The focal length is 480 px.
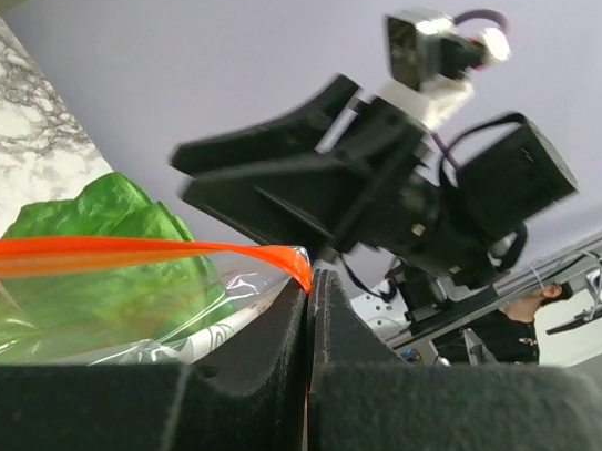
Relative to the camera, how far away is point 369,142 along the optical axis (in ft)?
0.816

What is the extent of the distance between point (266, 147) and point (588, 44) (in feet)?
2.083

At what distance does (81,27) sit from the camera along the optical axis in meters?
0.732

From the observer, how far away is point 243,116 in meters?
0.769

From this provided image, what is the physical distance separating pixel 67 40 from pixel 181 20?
0.578 ft

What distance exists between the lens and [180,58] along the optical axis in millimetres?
741

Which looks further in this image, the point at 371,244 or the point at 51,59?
the point at 51,59

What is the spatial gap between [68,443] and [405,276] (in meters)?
0.598

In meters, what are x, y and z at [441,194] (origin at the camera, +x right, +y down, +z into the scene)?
(0.096, -0.021, 0.321)

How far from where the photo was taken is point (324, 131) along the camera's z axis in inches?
11.96

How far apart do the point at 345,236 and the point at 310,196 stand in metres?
0.033

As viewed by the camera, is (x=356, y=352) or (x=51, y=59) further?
(x=51, y=59)

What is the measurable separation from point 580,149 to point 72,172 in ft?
2.509

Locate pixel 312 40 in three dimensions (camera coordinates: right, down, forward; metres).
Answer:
(0.018, -0.279, 0.718)

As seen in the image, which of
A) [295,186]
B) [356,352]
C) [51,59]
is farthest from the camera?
[51,59]

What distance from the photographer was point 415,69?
27.1 centimetres

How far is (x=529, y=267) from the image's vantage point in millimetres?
794

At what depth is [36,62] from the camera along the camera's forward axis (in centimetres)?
75.2

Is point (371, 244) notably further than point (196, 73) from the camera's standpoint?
No

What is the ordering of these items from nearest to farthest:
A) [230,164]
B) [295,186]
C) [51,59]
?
1. [295,186]
2. [230,164]
3. [51,59]

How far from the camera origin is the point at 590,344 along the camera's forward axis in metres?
2.582

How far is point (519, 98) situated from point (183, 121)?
0.529 m

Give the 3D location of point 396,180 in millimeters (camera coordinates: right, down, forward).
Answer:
(53, -25, 262)
